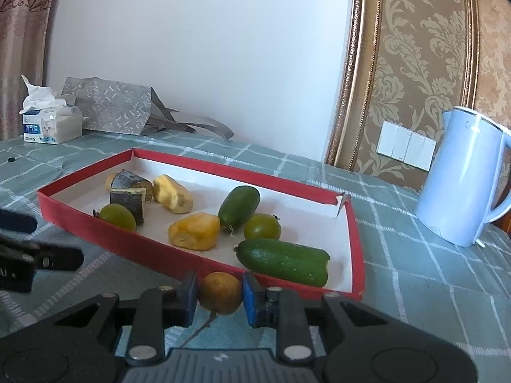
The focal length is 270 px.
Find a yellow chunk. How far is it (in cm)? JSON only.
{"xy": [194, 232], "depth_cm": 22.8}
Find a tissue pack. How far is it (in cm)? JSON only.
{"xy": [51, 125], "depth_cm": 45.9}
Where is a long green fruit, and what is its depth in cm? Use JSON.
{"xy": [283, 262], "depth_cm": 19.8}
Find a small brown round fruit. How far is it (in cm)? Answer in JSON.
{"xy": [220, 292], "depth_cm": 12.4}
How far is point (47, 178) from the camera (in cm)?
33.0
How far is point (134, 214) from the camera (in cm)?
24.5
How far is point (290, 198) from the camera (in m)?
0.34
